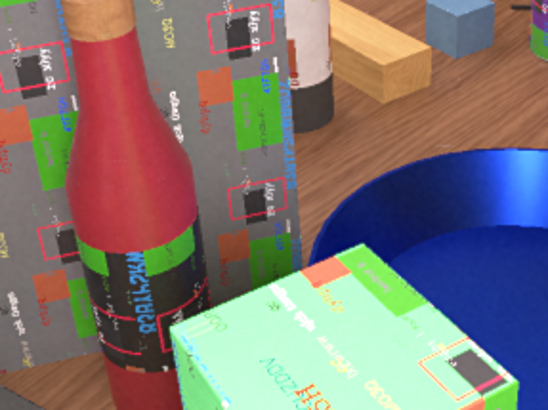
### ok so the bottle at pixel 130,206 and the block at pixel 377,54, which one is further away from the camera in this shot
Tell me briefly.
Looks like the block.

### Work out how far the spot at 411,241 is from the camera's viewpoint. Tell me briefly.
The camera is 58.3 centimetres from the spot at 411,241.

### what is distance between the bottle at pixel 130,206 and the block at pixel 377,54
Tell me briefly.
38.0 centimetres or so.

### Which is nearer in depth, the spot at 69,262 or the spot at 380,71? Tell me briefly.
Closer: the spot at 69,262

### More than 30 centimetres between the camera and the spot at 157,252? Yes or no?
Yes.

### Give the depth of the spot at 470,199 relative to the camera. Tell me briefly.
59.3 centimetres, roughly.

